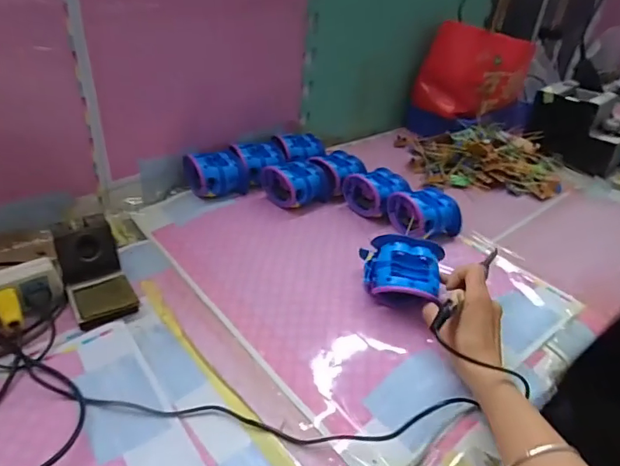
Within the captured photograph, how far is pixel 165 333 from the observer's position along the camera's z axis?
0.543 m

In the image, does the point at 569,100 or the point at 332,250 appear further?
the point at 569,100

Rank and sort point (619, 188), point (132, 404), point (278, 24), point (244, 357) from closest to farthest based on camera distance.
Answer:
point (132, 404)
point (244, 357)
point (278, 24)
point (619, 188)

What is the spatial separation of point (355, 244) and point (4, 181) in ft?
1.646

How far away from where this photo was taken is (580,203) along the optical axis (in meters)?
0.881

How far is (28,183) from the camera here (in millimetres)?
638

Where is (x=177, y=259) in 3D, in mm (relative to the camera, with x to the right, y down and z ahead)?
(-192, 38, 659)

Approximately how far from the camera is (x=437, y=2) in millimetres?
1025

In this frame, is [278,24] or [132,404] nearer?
[132,404]

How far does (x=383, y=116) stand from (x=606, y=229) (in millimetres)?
508

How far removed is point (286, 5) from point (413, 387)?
0.658m

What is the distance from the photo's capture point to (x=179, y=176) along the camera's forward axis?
2.575 feet

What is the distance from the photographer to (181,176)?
787 millimetres

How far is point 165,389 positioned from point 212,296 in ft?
0.486

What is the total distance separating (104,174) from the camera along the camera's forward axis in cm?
69.6

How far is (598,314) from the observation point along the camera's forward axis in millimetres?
631

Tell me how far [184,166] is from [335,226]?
0.914 ft

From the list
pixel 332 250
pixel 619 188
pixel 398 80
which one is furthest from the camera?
pixel 398 80

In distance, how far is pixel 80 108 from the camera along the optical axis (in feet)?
2.063

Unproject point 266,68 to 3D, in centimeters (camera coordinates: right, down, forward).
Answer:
(-8.2, -30.5, 84.7)

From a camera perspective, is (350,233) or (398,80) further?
(398,80)

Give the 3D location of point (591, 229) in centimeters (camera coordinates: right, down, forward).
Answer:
(47.8, -0.6, 80.6)

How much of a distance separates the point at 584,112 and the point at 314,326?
2.506 ft
